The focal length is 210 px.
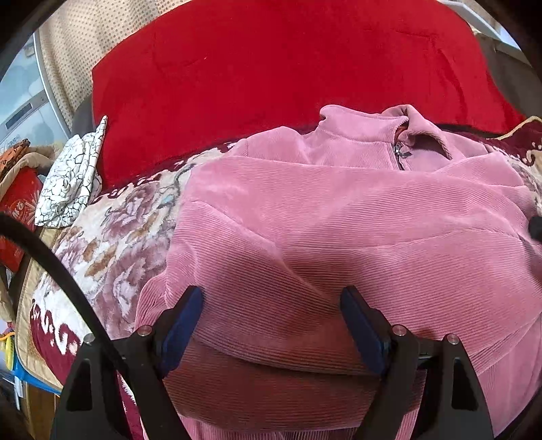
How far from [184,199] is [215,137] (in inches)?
11.11

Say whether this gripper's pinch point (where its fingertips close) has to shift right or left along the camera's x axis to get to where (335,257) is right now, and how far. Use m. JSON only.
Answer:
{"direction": "right", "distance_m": 0.041}

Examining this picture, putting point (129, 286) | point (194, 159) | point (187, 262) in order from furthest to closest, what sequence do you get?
point (194, 159)
point (129, 286)
point (187, 262)

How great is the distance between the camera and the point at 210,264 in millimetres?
119

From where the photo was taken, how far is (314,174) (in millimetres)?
172

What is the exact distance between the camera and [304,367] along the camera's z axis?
0.08 metres

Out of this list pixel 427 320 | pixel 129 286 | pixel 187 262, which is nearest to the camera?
pixel 427 320

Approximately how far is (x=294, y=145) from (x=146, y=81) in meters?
0.50

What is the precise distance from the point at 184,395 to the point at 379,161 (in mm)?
251

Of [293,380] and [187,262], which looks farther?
[187,262]

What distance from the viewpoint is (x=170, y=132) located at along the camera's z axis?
396mm

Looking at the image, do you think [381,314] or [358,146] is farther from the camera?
[358,146]

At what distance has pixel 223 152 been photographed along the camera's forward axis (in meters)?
0.30

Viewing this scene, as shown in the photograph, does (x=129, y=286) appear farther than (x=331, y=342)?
Yes

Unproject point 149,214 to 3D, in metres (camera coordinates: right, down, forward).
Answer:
(-0.163, -0.024, 0.245)

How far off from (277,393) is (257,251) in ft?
0.27

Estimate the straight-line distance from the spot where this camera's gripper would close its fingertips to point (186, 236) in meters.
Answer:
0.07

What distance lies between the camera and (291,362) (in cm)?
8.6

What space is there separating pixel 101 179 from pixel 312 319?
0.66 metres

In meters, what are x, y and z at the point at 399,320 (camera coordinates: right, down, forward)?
(0.066, 0.045, 0.085)

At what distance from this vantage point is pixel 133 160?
0.42 meters

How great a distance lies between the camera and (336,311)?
104mm

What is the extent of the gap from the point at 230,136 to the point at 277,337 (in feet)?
1.27

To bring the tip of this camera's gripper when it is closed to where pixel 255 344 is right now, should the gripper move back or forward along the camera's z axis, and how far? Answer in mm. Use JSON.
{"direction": "back", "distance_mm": 35}

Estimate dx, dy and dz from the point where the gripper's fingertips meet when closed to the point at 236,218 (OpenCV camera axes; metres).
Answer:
(-0.024, -0.045, 0.014)

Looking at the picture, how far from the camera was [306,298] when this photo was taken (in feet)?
0.36

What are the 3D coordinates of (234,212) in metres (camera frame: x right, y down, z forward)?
(-0.026, -0.015, 0.148)
